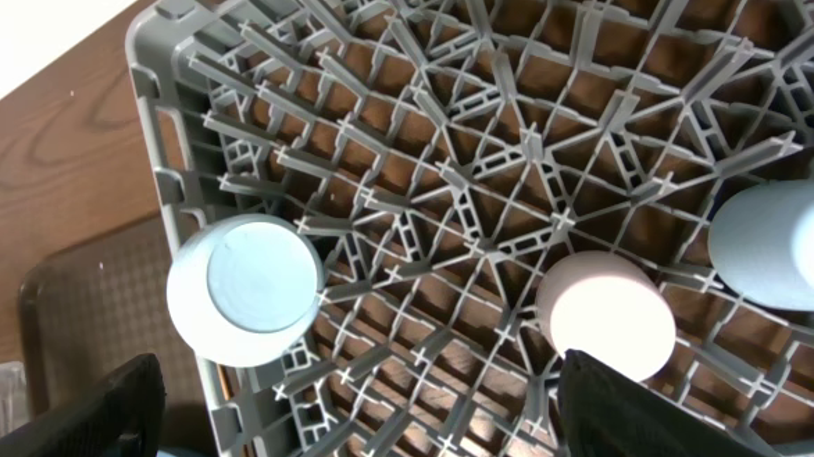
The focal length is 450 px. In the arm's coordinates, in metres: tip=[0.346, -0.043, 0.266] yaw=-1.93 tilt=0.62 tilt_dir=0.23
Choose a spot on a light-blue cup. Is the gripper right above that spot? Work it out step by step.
Light-blue cup: pixel (763, 222)
Spot straight below the gripper: (497, 296)
Error right in the picture ≈ 0.140 m
Error up in the picture ≈ 0.047 m
Picture right, in the arm's axes = (cos(yaw), sin(yaw)) = (cos(-1.93), sin(-1.93)) = (-0.352, -0.936)
Picture up, in the arm's axes = (-sin(yaw), cos(yaw)) = (0.936, -0.352)
Move = error right × picture right + error up × picture up = 0.140 × (-0.352, -0.936) + 0.047 × (0.936, -0.352) = (-0.005, -0.148) m
New position = tip + move = (0.346, -0.043) + (-0.005, -0.148) = (0.341, -0.191) m
Length of the move = √((-0.005)² + (-0.148)²) = 0.148 m
Lined up (within 0.02 m)? 0.148 ≥ 0.02, so no
